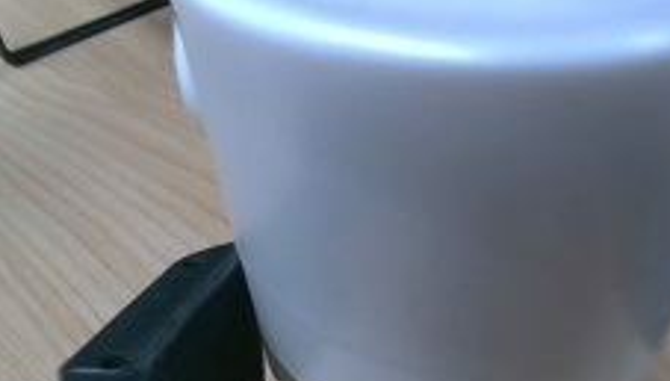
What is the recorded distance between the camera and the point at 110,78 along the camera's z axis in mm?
249

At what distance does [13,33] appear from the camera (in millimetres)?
282

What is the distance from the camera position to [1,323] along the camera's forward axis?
161 millimetres

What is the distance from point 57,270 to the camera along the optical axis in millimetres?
173

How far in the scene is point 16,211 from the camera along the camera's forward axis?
19.3cm

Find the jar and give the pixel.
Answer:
(473, 178)

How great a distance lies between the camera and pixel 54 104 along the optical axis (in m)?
0.24

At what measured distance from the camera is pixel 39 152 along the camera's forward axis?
0.21 m
